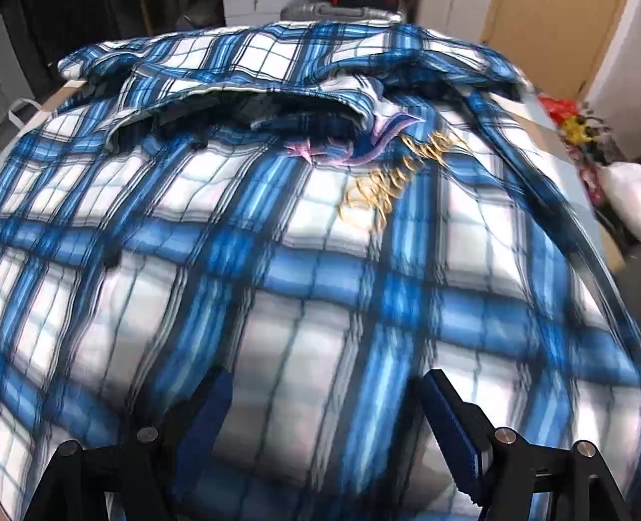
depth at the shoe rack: Shoe rack not found
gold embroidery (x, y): (394, 184)
